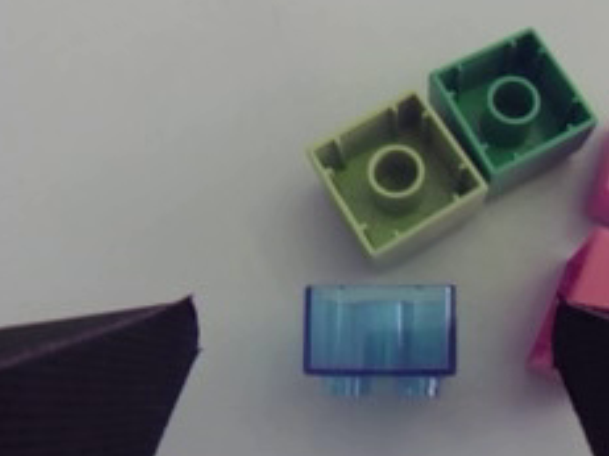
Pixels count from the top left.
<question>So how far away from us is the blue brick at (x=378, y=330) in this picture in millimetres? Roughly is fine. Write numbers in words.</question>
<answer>One hundred twenty-two millimetres.</answer>
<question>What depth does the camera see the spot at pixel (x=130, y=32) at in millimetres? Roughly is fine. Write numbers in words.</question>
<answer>One hundred ninety-one millimetres.</answer>
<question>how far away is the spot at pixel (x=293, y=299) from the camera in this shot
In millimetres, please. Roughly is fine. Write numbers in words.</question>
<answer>One hundred fifty-seven millimetres.</answer>
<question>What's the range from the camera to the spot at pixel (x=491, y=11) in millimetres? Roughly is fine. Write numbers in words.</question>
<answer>One hundred sixty-nine millimetres.</answer>
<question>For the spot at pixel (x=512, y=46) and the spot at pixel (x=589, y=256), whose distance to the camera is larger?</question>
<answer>The spot at pixel (x=512, y=46).</answer>
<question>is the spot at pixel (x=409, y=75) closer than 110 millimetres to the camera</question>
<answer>No.</answer>
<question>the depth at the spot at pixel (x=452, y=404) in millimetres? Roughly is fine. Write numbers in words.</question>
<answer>One hundred forty-three millimetres.</answer>
